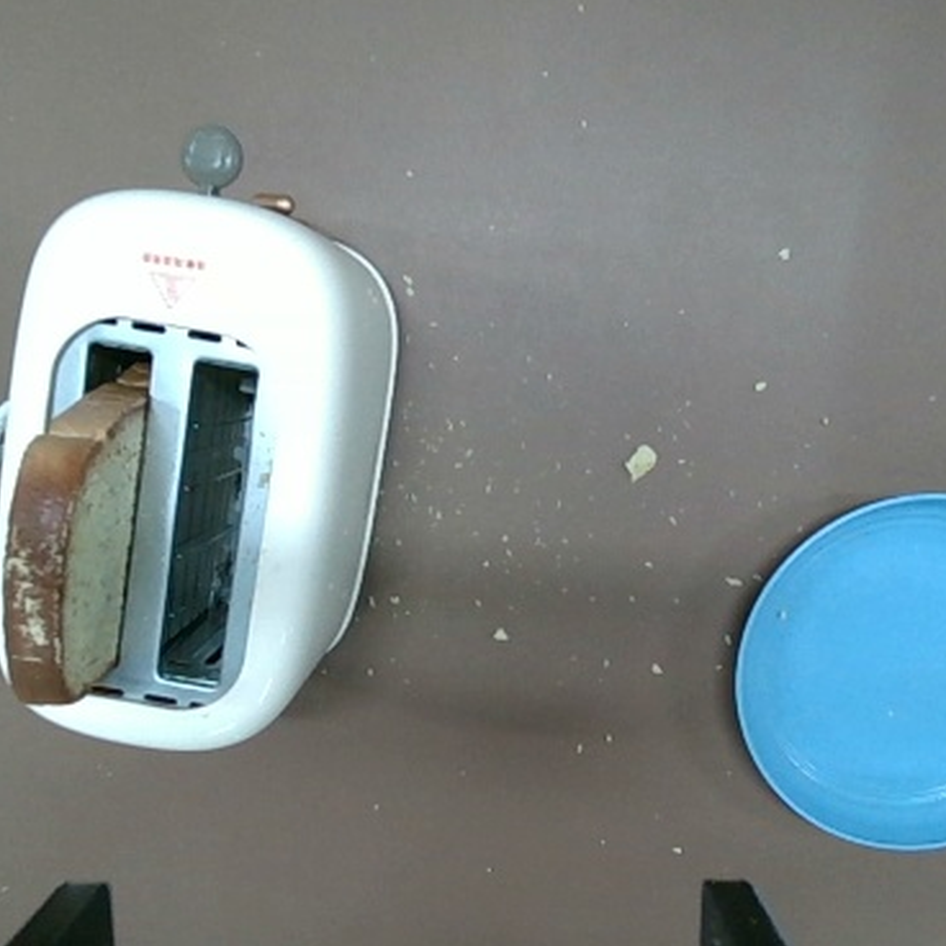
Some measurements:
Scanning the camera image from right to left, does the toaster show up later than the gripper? yes
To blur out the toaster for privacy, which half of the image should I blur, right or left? left
